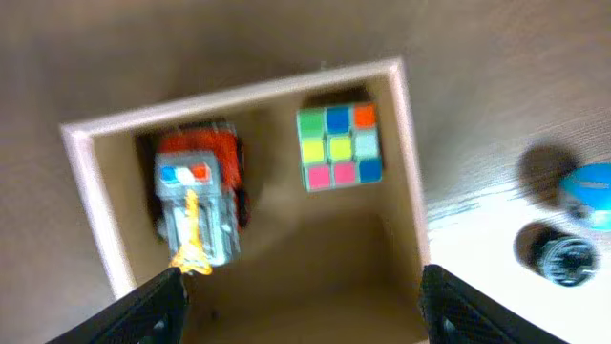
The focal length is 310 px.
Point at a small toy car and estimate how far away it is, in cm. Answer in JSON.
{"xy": [198, 159], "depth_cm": 20.6}
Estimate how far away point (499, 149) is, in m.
0.292
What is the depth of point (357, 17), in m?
0.267
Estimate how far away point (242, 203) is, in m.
0.255
